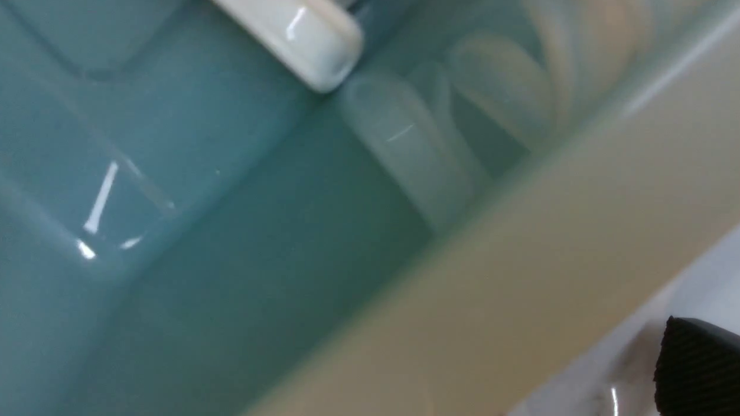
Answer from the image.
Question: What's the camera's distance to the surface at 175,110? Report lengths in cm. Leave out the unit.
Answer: 13.3

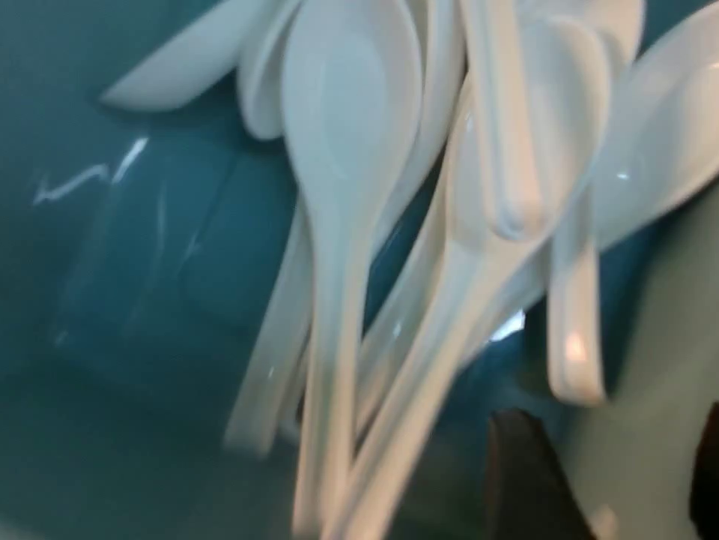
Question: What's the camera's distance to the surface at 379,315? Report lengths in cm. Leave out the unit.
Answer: 19.1

